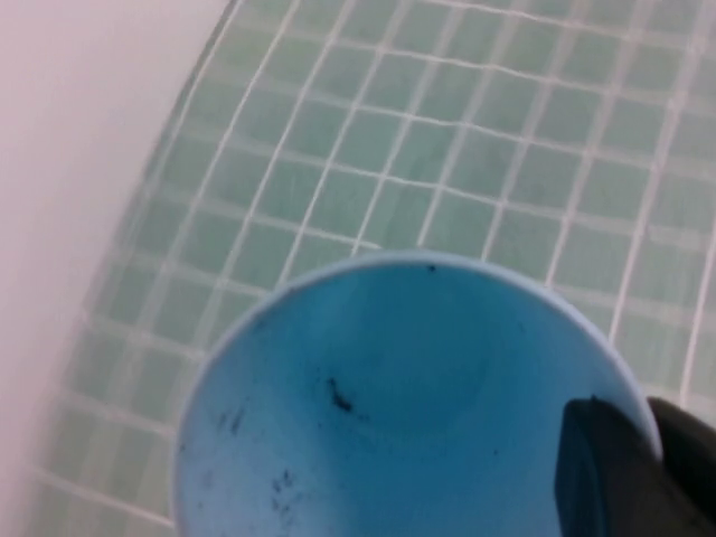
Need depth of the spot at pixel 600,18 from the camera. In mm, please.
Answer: 451
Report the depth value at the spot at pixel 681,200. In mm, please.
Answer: 390
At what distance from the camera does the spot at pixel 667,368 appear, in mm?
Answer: 358
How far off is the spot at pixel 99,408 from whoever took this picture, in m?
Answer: 0.445
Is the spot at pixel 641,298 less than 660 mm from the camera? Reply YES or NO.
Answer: YES
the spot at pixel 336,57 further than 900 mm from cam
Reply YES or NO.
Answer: NO
